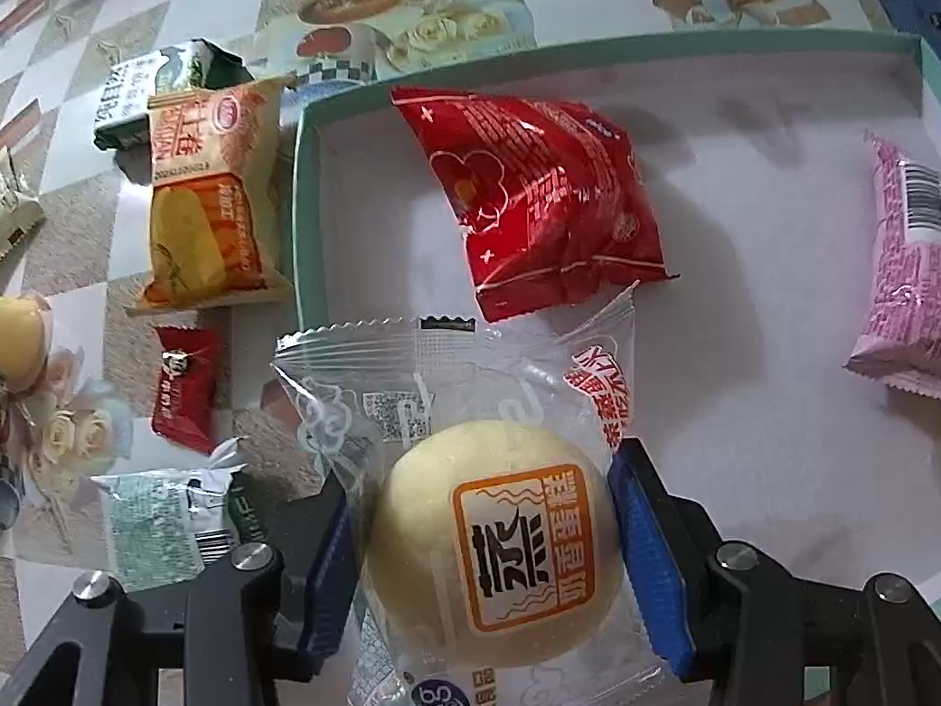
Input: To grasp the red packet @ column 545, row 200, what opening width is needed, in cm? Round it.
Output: 6 centimetres, roughly.
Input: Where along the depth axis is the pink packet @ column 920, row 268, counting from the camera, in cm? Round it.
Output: The depth is 15 centimetres.
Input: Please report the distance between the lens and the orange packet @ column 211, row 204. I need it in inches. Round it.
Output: Its depth is about 7 inches.
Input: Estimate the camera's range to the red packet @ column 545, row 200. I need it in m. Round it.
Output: Roughly 0.16 metres.
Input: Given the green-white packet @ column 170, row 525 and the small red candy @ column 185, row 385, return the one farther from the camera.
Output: The small red candy is further.
